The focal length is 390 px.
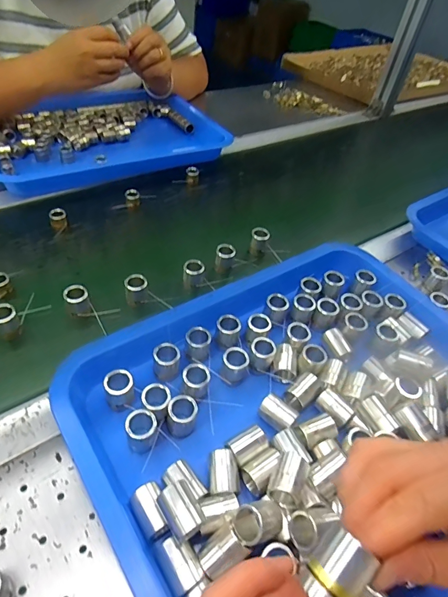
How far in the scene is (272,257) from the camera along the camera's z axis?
50.6cm

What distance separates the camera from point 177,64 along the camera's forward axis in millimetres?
849

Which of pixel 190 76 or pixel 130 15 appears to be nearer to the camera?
pixel 130 15

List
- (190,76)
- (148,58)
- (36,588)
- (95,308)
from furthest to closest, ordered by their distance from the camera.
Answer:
(190,76) → (148,58) → (95,308) → (36,588)

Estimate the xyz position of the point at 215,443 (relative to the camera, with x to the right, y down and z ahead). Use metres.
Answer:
(-0.007, 0.116, 0.316)

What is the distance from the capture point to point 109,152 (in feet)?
2.170

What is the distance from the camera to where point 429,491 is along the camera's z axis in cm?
17.3

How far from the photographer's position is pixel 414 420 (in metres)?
0.315

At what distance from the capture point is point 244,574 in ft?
0.572

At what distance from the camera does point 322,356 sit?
36.4 cm

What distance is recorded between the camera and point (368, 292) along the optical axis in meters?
0.427

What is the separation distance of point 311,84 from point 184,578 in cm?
115.7

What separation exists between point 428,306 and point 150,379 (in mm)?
304

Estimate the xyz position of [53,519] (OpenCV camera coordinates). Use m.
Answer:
(-0.119, 0.154, 0.273)

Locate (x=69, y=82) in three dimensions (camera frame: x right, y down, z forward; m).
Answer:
(-0.235, -0.328, 0.585)

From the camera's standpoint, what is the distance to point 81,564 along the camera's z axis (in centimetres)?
25.8

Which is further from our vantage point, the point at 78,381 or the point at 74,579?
the point at 78,381

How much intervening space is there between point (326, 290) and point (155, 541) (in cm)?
29.6

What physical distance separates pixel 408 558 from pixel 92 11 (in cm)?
86.4

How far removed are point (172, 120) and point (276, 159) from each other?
225 millimetres

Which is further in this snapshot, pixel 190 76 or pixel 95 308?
pixel 190 76

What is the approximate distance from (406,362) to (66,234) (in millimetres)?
416

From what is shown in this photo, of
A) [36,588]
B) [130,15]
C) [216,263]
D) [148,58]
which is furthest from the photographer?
[130,15]
